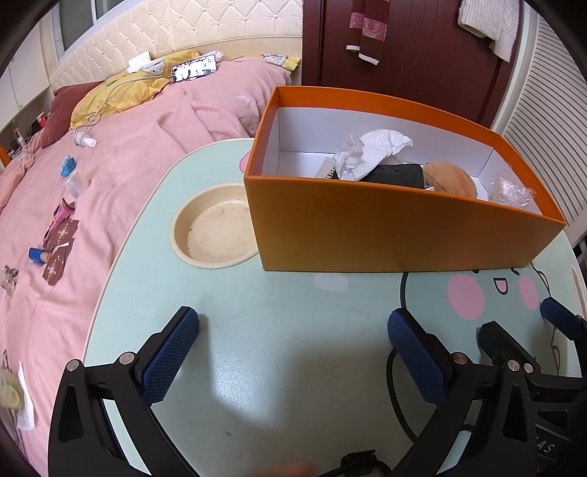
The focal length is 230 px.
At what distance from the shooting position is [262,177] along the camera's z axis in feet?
0.248

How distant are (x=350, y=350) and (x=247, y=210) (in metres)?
0.128

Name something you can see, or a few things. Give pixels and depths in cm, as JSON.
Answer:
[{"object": "pink bed cover", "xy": [121, 165], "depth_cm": 28.8}]

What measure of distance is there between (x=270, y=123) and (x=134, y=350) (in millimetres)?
164

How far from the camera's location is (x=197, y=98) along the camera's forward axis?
39.2 centimetres

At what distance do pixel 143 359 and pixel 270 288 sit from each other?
0.078 metres

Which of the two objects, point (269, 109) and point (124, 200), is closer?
point (269, 109)

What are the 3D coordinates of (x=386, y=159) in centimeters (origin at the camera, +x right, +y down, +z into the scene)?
(6.1, -5.5, 12.7)

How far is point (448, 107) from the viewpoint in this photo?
590 mm

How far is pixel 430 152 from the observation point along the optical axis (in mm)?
181

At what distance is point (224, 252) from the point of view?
0.153 meters

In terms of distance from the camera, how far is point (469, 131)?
0.152 m

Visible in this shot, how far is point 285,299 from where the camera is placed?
0.120m

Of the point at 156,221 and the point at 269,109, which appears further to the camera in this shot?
the point at 156,221

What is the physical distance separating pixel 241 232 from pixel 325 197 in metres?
0.098

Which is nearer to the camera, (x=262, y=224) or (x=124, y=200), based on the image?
(x=262, y=224)

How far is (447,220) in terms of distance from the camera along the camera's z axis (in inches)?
3.30

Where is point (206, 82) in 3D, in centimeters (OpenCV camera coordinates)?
(-23.4, -45.3, 47.0)
